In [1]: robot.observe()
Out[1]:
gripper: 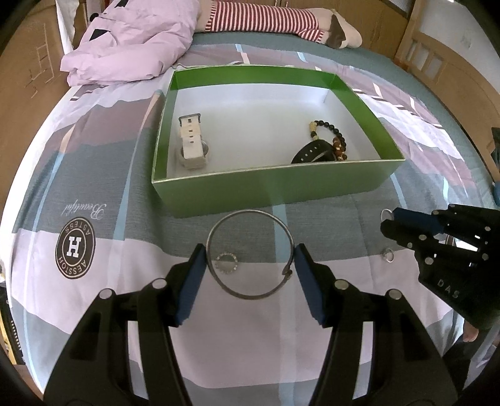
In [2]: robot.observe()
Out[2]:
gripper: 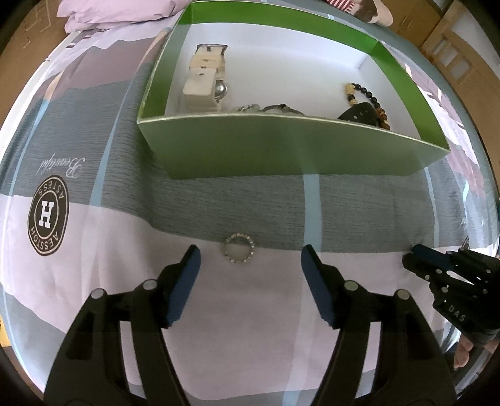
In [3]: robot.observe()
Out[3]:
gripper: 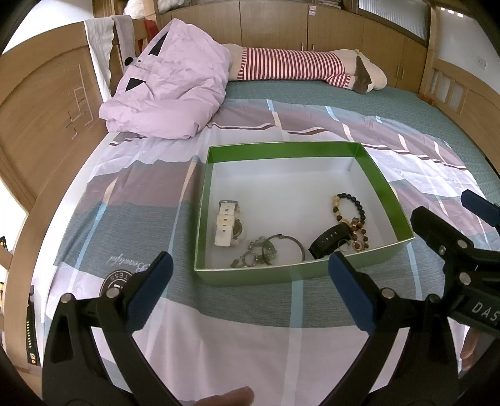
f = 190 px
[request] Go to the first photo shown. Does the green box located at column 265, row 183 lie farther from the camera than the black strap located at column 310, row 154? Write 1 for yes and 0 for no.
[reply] 0
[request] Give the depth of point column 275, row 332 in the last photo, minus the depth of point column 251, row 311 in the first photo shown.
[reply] 3.3 centimeters
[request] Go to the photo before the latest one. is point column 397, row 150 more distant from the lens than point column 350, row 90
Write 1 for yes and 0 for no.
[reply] 0
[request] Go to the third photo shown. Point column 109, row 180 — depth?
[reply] approximately 37.8 centimeters
